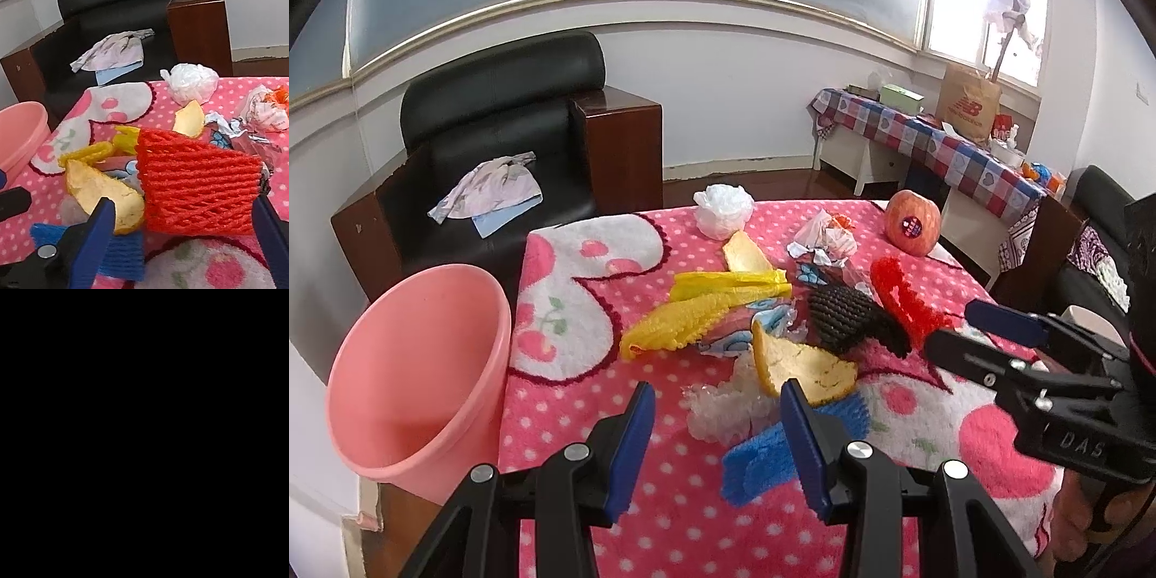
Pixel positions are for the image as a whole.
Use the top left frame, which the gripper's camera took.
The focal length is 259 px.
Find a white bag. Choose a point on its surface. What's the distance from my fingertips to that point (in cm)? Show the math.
Where the fingertips would meet: at (185, 204), depth: about 12.9 cm
White bag: at (193, 83), depth: about 32.6 cm
Ahead = object depth - fingertip depth = 32.6 - 12.9 = 19.7 cm
Right of the fingertips: about 1.2 cm
Down from the fingertips: about -9.9 cm
Distance = sqrt(ahead^2 + right^2 + down^2) = sqrt(19.7^2 + 1.2^2 + (-9.9)^2) = 22.1 cm
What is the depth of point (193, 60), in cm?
83.6
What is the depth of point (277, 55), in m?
1.56
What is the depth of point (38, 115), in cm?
40.5
